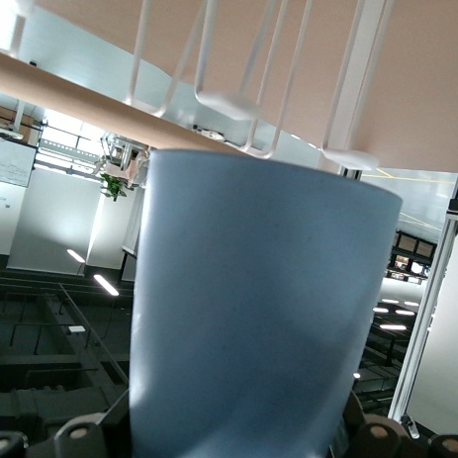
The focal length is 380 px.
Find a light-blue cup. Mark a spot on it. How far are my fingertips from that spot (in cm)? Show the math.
Where the fingertips would meet: pixel (243, 386), depth: about 16.4 cm
Light-blue cup: pixel (254, 317), depth: about 8.9 cm
Forward = object depth - fingertip depth = 8.9 - 16.4 = -7.5 cm
Right of the fingertips: about 0.7 cm
Down from the fingertips: about -4.5 cm
Total distance = sqrt(forward^2 + right^2 + down^2) = sqrt((-7.5)^2 + 0.7^2 + (-4.5)^2) = 8.8 cm
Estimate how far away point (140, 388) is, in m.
0.105
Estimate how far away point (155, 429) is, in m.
0.101
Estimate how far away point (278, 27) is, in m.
0.327
